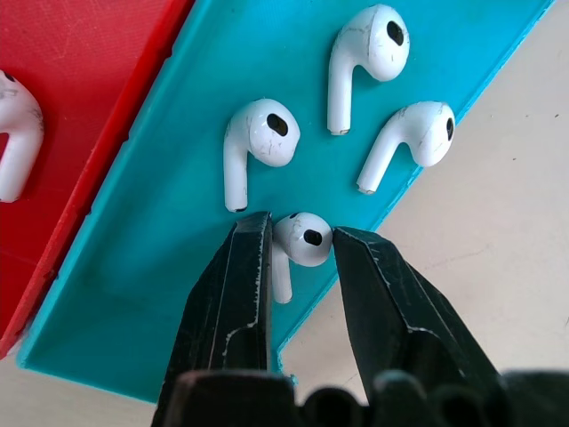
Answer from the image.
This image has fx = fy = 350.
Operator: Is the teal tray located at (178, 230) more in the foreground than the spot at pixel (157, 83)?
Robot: no
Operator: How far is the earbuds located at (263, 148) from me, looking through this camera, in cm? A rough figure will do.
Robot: about 8 cm
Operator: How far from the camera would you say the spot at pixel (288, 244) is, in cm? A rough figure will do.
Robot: about 9 cm
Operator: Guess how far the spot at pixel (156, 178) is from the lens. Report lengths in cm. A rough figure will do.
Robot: about 9 cm
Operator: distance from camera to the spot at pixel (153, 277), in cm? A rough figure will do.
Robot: about 10 cm
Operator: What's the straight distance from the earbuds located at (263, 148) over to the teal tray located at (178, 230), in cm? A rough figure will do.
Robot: about 3 cm
